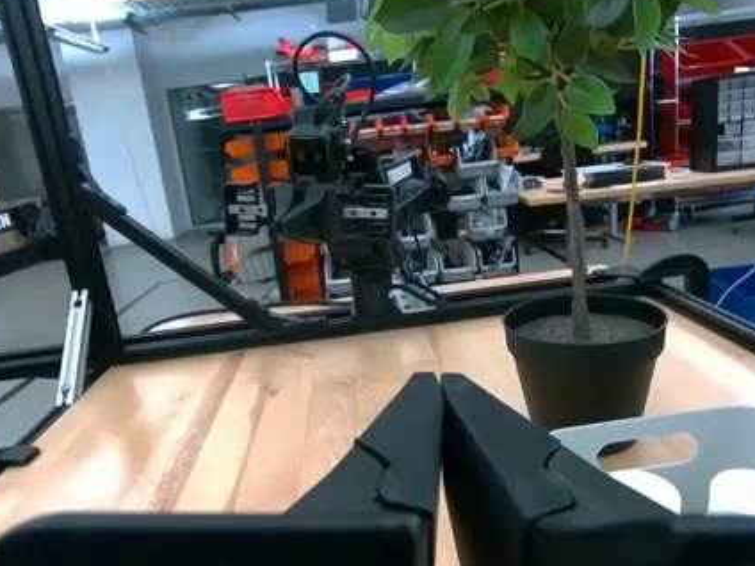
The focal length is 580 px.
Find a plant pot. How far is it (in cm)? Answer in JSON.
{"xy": [586, 380], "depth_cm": 41.4}
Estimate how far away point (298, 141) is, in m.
0.586
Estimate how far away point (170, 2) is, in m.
4.566
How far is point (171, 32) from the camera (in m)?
4.639
